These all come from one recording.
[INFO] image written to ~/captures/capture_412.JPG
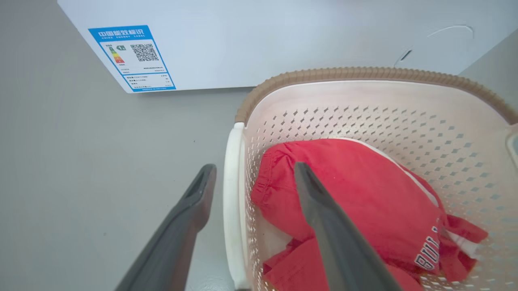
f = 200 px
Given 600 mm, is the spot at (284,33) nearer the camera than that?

yes

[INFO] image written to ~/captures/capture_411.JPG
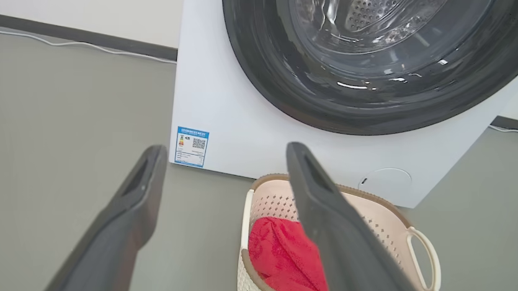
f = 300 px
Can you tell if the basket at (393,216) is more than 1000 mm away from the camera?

no

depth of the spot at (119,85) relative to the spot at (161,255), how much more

406 mm

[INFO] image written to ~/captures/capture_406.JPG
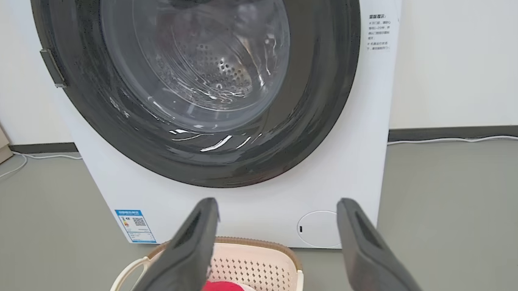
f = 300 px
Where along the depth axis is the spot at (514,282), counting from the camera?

558 mm

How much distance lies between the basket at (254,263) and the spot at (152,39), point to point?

442 mm

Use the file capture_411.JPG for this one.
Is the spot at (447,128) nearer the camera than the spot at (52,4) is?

yes

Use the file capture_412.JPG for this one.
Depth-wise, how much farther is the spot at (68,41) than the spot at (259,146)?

178 mm

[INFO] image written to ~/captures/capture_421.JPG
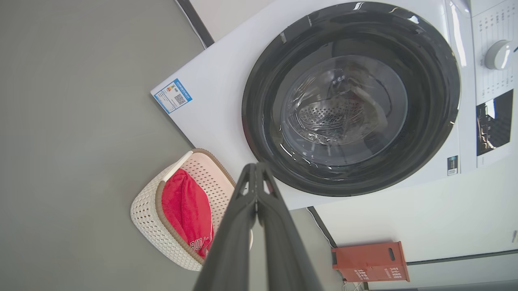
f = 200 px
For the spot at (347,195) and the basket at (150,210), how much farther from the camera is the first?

202 mm

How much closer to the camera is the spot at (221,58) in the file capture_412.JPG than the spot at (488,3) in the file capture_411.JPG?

176 mm

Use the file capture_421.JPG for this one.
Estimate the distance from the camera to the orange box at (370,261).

1749 mm

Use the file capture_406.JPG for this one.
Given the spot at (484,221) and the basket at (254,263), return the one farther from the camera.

the spot at (484,221)

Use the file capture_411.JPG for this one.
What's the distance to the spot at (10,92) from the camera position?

824 mm

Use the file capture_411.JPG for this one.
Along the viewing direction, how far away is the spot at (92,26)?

1128 mm

